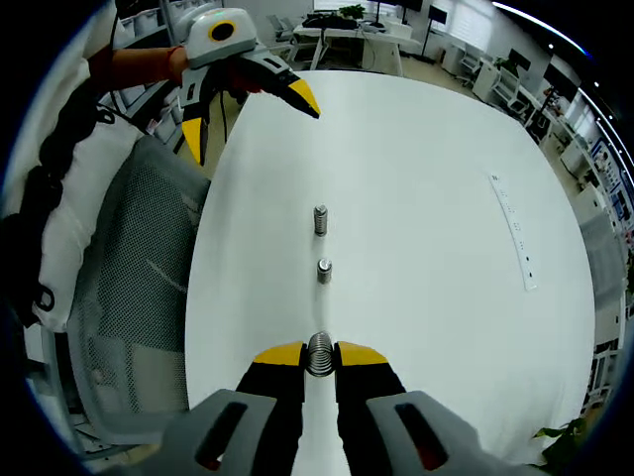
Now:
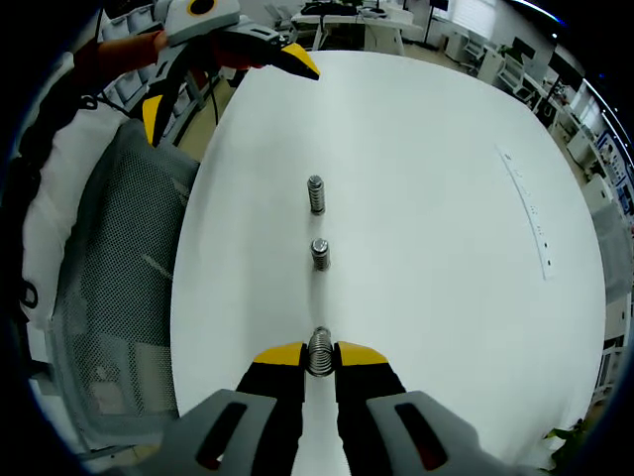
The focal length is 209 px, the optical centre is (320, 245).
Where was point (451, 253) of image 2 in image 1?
[436, 268]
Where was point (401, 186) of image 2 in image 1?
[394, 209]
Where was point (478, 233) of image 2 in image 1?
[463, 250]
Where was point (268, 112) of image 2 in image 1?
[274, 133]
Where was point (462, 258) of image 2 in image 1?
[446, 272]
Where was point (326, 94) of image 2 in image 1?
[328, 120]
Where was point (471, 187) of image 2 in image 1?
[457, 208]
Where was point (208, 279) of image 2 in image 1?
[221, 289]
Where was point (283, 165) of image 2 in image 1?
[289, 187]
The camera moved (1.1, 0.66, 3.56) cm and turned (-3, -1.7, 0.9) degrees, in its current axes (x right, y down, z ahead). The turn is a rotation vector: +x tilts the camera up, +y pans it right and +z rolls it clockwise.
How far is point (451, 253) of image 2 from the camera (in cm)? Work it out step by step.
Same point in image 1: (436, 268)
Lens distortion: too large to triangulate
Depth: about 21.9 cm
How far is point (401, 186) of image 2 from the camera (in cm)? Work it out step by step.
Same point in image 1: (394, 209)
Lens distortion: too large to triangulate
Depth: about 25.2 cm
